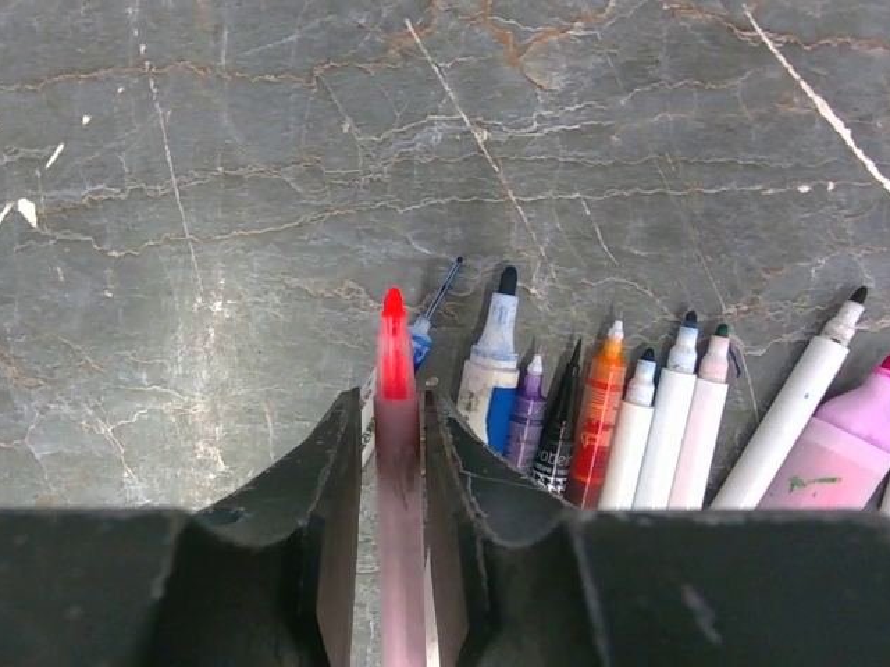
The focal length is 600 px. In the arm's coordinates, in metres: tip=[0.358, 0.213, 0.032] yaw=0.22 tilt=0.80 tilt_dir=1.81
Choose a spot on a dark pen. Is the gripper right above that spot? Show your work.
Dark pen: pixel (561, 448)
Spot straight below the gripper: (393, 403)
Error right in the image ~ 0.046 m
Error up in the image ~ -0.015 m
Image right, in the arm's axes = (cos(yaw), sin(yaw)) = (cos(0.22), sin(0.22)) = (0.976, 0.218)
Image up, in the arm's axes = (-sin(yaw), cos(yaw)) = (-0.218, 0.976)
Move = error right * image right + error up * image up = 0.046 * (0.976, 0.218) + (-0.015) * (-0.218, 0.976) = (0.048, -0.005) m
New position = tip + move = (0.358, 0.213) + (0.048, -0.005) = (0.406, 0.208) m
Length of the move = sqrt(0.048**2 + (-0.005)**2) = 0.048 m
Lined up (within 0.02 m)? 0.048 >= 0.02, so no
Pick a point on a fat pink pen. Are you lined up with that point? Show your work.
Fat pink pen: pixel (850, 448)
Spot straight below the gripper: (393, 403)
Error right in the image ~ 0.121 m
Error up in the image ~ -0.013 m
Image right, in the arm's axes = (cos(yaw), sin(yaw)) = (cos(0.22), sin(0.22)) = (0.976, 0.218)
Image up, in the arm's axes = (-sin(yaw), cos(yaw)) = (-0.218, 0.976)
Move = error right * image right + error up * image up = 0.121 * (0.976, 0.218) + (-0.013) * (-0.218, 0.976) = (0.121, 0.014) m
New position = tip + move = (0.358, 0.213) + (0.121, 0.014) = (0.479, 0.227) m
Length of the move = sqrt(0.121**2 + 0.014**2) = 0.122 m
Lined up (within 0.02 m)? 0.122 >= 0.02, so no
